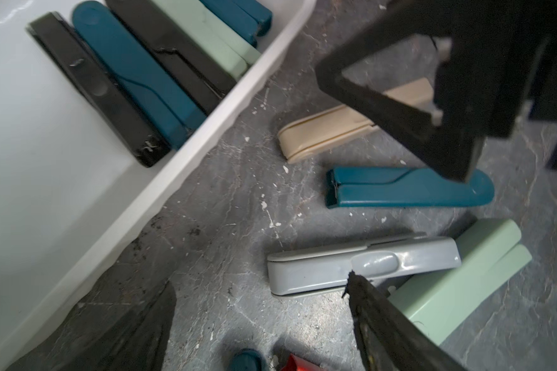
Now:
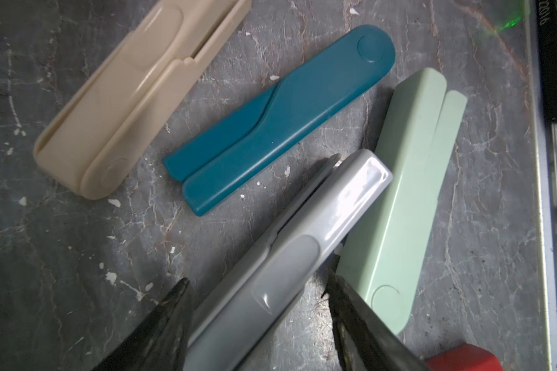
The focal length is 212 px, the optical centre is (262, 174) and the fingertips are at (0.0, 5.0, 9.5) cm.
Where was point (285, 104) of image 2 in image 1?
[411, 182]
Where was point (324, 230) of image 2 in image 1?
[405, 261]
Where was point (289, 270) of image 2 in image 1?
[374, 265]
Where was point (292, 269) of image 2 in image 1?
[377, 266]
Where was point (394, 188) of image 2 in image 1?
[454, 273]
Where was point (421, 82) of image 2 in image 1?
[502, 225]
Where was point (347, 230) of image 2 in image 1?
[418, 271]
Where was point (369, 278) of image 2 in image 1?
[411, 314]
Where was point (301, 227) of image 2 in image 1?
[394, 249]
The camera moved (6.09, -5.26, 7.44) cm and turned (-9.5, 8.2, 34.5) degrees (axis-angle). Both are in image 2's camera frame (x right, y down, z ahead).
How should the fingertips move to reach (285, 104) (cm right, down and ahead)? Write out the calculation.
Match in image 1: (411, 182)
Lens distortion: small
Without the rotation = (411, 182) rotated by (9.5, -8.2, -34.5) degrees = (346, 75)
Disparity in x = 346 - 285 = 61 px
Pixels from centre = 346 - 262 = 84 px
Depth = (focal length * move right - pixels from centre * move ahead) / disparity = (212 * 6.09 - 84 * 7.44) / 61 = (1291.08 - 624.96) / 61 = 666.12 / 61 = 10.9 cm
Right of the camera: about 1.2 cm
Down from the camera: about -3.4 cm
From the fingertips = (right, down, depth) - fingertips = (1.2, -3.4, 10.9) - (0.0, 5.0, 9.5) = (1.2, -8.4, 1.4) cm
If I closed now, would that point be between the fingertips? no
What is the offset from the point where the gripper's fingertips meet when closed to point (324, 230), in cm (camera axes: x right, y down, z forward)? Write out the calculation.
Match in image 1: (405, 261)
Lens distortion: small
Without the rotation = (405, 261) rotated by (9.5, -8.2, -34.5) degrees = (375, 142)
Disparity in y = 142 - 230 = -88 px
Pixels from centre = 142 - 174 = -32 px
Depth = (focal length * move down - pixels from centre * move ahead) / disparity = (212 * (-5.26) - (-32) * 7.44) / (-88) = (-1115.12 - (-238.08)) / (-88) = -877.04 / (-88) = 10.0 cm
Right of the camera = (x - centre x) * depth / focal length = (324 - 262) * 10.0 / 212 = 2.9 cm
Down from the camera = (y - centre y) * depth / focal length = (230 - 174) * 10.0 / 212 = 2.6 cm
From the fingertips = (right, down, depth) - fingertips = (2.9, 2.6, 10.0) - (0.0, 5.0, 9.5) = (2.9, -2.4, 0.5) cm
If I closed now, would that point be between the fingertips? no
